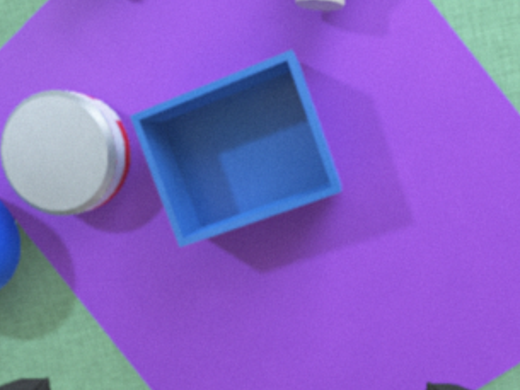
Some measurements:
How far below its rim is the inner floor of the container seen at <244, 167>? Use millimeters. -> 44
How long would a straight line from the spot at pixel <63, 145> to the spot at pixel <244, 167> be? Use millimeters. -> 123
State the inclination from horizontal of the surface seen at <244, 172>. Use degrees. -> 0
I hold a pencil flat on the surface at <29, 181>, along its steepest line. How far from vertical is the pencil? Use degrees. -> 90
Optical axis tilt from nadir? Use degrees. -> 10
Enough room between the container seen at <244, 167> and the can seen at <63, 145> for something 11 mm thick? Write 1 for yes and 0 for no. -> 1
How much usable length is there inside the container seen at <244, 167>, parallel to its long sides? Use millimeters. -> 99
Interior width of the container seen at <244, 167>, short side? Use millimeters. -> 79
